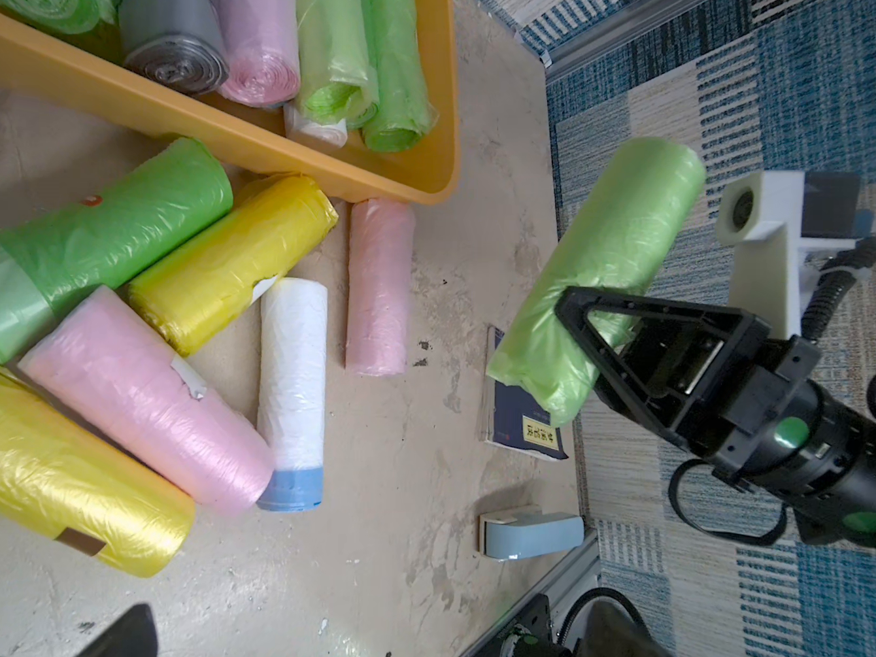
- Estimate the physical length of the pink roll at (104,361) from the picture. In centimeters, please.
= 12.7
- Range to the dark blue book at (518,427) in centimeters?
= 53.3
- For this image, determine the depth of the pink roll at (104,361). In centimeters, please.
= 20.3
